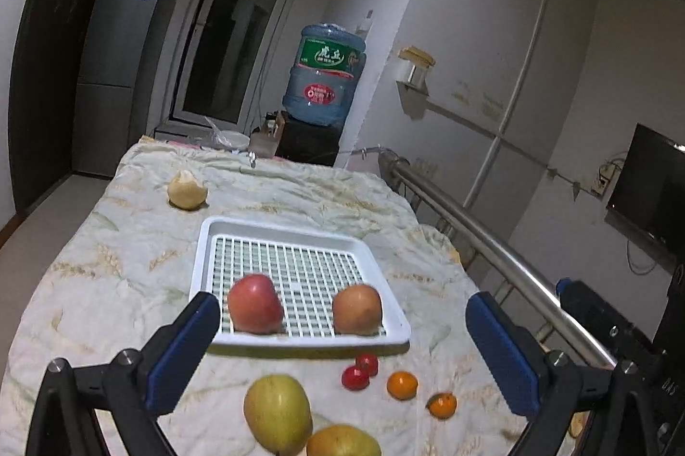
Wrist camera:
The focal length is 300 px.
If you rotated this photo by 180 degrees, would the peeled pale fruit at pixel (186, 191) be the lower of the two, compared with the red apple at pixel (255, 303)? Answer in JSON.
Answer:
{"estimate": "yes"}
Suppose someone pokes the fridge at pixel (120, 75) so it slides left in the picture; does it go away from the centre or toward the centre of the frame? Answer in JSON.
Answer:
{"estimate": "away from the centre"}
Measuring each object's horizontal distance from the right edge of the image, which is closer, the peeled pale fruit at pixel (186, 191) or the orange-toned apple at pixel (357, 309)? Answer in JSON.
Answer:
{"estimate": "the orange-toned apple"}
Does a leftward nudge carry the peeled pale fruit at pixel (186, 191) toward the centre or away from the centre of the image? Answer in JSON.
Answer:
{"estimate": "away from the centre"}
